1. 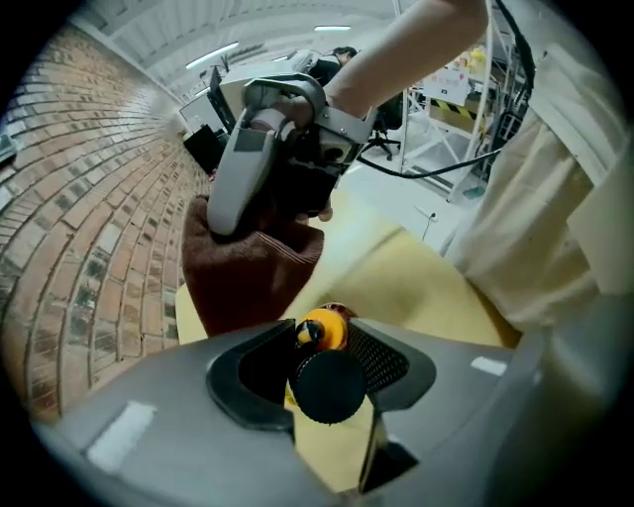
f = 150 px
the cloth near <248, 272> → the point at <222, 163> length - 8.8 cm
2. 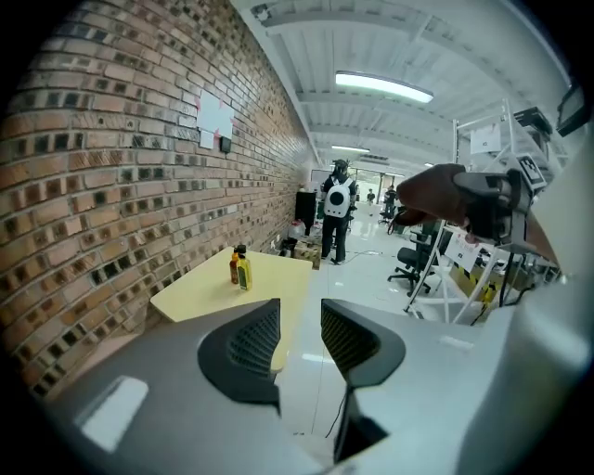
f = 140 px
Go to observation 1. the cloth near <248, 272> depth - 10.5 cm
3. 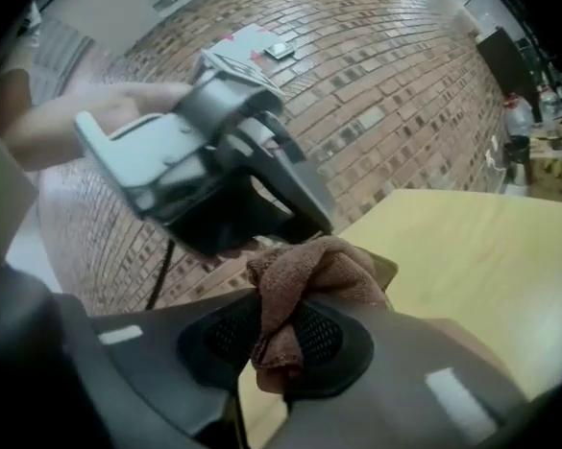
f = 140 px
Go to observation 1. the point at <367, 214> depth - 31.7 cm
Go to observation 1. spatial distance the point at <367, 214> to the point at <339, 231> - 7.4 cm
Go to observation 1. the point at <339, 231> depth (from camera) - 31.3 cm
